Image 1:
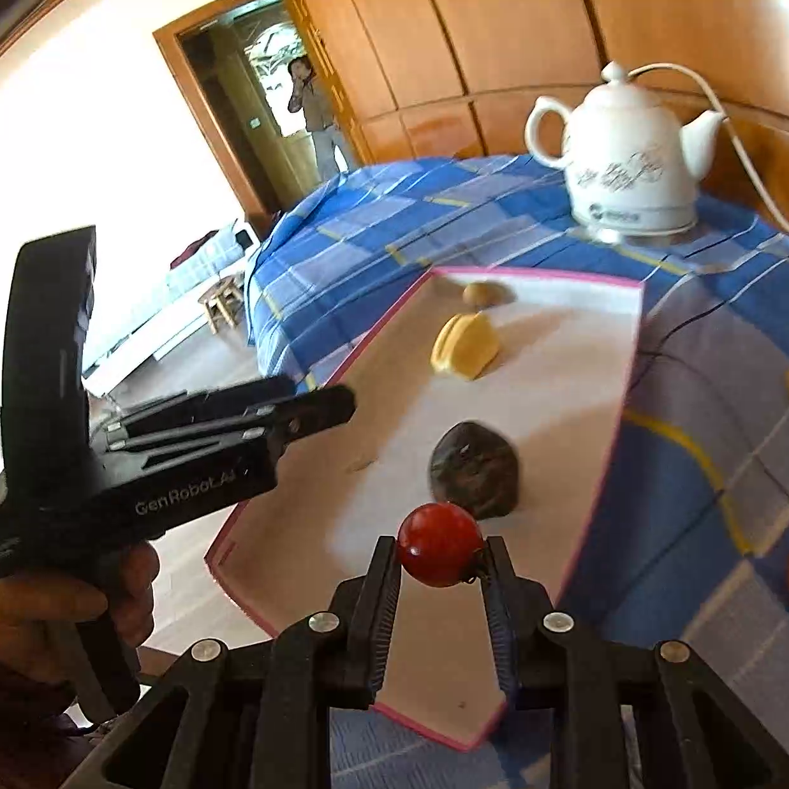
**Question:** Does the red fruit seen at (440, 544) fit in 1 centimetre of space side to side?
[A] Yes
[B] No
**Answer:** B

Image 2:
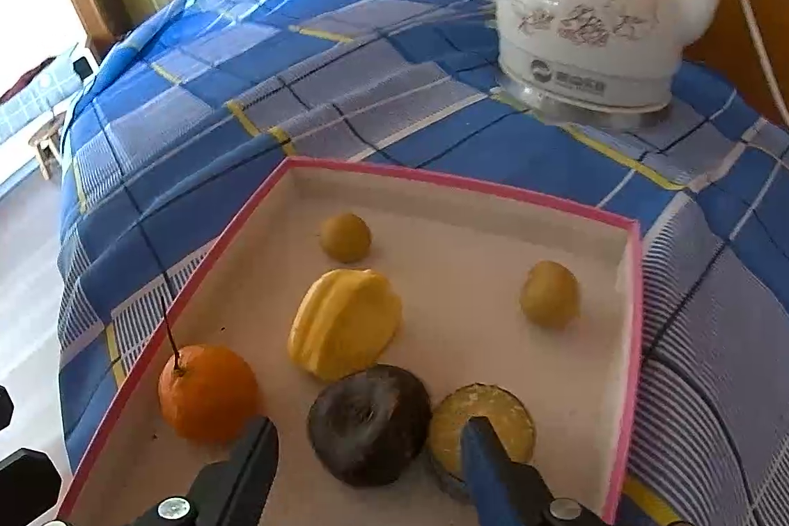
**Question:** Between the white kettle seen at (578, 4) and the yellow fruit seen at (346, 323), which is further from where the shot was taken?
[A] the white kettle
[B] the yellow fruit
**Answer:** A

